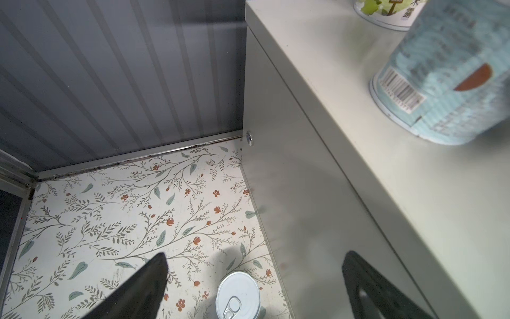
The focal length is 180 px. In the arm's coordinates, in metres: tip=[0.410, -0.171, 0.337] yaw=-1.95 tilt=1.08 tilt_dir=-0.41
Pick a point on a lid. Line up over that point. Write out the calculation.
Lid: pixel (238, 297)
Where the gripper would land: (242, 285)
Gap right in the picture ~ -0.008 m
Gap up in the picture ~ -0.015 m
Picture right, in the arm's axes = (cos(yaw), sin(yaw)) = (cos(-1.95), sin(-1.95)) = (-0.370, -0.929)
Picture up, in the arm's axes = (-sin(yaw), cos(yaw)) = (0.929, -0.370)
Move = gap right * picture right + gap up * picture up = -0.008 * (-0.370, -0.929) + (-0.015) * (0.929, -0.370) = (-0.011, 0.013) m
Target = tip + move = (0.410, -0.171) + (-0.011, 0.013) = (0.399, -0.158) m
Length of the move = sqrt((-0.011)**2 + 0.013**2) = 0.017 m
Lined up before the move (within 0.02 m)? 0.017 < 0.02, so yes
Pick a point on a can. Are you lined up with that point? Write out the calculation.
Can: pixel (440, 89)
Where the gripper would land: (242, 285)
Gap right in the picture ~ 0.091 m
Gap up in the picture ~ 0.068 m
Picture right, in the arm's axes = (cos(yaw), sin(yaw)) = (cos(-1.95), sin(-1.95)) = (-0.370, -0.929)
Picture up, in the arm's axes = (-sin(yaw), cos(yaw)) = (0.929, -0.370)
Move = gap right * picture right + gap up * picture up = 0.091 * (-0.370, -0.929) + 0.068 * (0.929, -0.370) = (0.030, -0.110) m
Target = tip + move = (0.410, -0.171) + (0.030, -0.110) = (0.440, -0.281) m
Length of the move = sqrt(0.030**2 + (-0.110)**2) = 0.114 m
Lined up (within 0.02 m)? 0.114 >= 0.02, so no
